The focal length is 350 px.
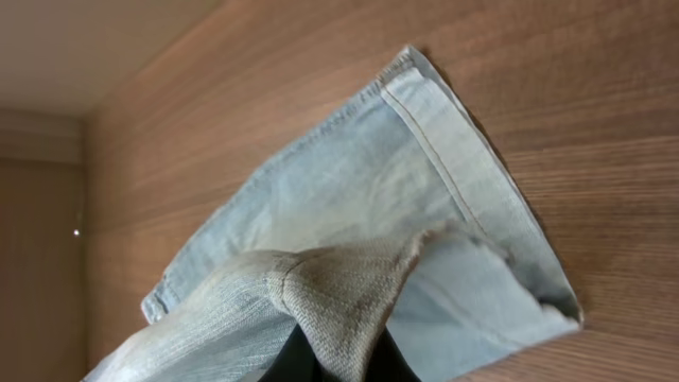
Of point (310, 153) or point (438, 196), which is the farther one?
point (310, 153)

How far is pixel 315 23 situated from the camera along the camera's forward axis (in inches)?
12.33

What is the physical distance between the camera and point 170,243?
0.499 m

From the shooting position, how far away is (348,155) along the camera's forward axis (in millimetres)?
286

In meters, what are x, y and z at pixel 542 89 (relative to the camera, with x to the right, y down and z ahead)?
(0.120, -0.058, 0.198)

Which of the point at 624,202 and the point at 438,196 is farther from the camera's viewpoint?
the point at 438,196

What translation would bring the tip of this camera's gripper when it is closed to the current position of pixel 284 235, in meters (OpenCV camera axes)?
(-0.049, 0.009, 0.238)

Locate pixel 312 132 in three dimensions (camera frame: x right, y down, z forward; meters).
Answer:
(-0.022, -0.052, 0.312)

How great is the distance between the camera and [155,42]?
1.603ft

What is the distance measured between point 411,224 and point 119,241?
1.968 ft

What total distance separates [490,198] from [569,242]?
48 mm

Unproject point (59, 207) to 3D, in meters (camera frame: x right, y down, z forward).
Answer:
(-0.634, 0.040, 0.782)

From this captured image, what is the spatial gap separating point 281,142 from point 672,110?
0.281m

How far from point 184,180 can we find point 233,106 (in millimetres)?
145

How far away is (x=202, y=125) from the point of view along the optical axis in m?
0.443

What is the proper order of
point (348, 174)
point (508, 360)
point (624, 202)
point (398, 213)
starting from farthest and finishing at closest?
1. point (348, 174)
2. point (398, 213)
3. point (508, 360)
4. point (624, 202)

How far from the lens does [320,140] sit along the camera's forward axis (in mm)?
305

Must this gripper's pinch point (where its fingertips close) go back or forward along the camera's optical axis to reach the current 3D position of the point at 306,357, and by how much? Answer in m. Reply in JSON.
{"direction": "back", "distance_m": 0.031}

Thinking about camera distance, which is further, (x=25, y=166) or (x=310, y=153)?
(x=25, y=166)

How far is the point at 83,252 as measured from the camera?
2.565 feet

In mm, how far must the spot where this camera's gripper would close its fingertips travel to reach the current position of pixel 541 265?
157

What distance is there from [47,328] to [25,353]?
0.055m

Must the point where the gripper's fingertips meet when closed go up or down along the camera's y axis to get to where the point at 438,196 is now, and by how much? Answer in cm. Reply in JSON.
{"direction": "up", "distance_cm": 3.0}

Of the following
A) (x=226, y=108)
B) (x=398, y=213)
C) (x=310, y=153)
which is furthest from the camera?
(x=226, y=108)

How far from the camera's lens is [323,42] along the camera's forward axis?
30.7cm

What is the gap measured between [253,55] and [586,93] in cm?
30.8

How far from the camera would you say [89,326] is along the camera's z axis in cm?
74.8
